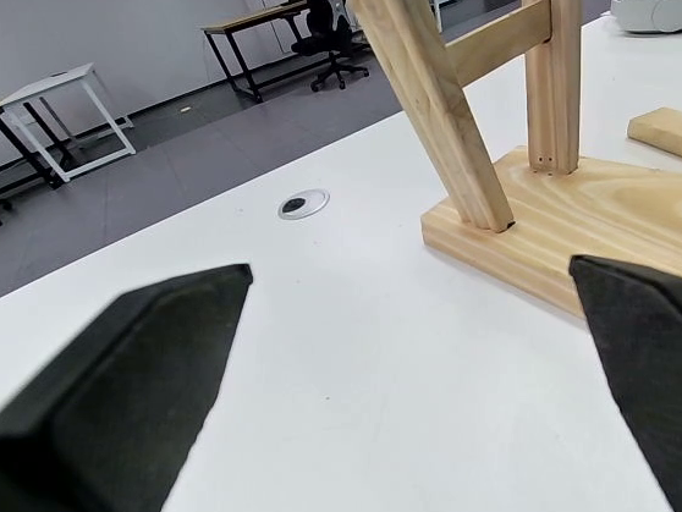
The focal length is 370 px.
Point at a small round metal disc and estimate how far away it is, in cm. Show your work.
Position in the image: (306, 203)
Endpoints: (278, 214), (328, 194)
Span in pixels = √((328 − 278)² + (214 − 194)²) = 54 px
True span ≈ 5.9 cm
Depth = focal length × true span / span in pixels = 370 × 5.9 / 54 = 40.4 cm
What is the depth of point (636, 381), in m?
0.073
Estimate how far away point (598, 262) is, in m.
0.086
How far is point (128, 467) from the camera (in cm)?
5.6
